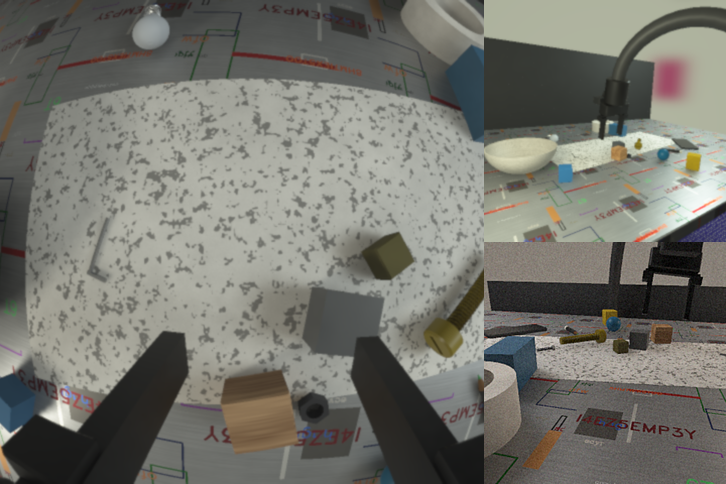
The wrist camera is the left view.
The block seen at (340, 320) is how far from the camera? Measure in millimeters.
~134 mm.
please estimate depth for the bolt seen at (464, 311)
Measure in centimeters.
~14.7 cm.
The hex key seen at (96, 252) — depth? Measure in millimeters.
~174 mm.
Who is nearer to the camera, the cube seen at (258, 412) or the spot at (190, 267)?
The cube seen at (258, 412).
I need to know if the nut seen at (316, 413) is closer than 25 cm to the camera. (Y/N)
Y.
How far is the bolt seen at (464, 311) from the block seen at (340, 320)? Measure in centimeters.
~11.0 cm.
